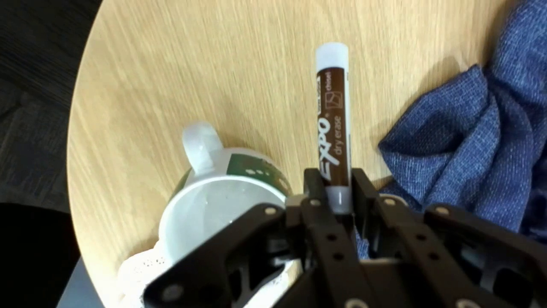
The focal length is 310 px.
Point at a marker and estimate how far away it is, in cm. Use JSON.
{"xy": [333, 51], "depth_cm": 16.7}
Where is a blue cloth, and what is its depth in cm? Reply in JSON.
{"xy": [462, 146], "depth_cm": 30.6}
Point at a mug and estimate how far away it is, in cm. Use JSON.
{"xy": [206, 212], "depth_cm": 32.4}
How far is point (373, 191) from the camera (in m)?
0.141
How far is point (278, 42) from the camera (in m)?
0.284
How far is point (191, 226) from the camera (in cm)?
29.9
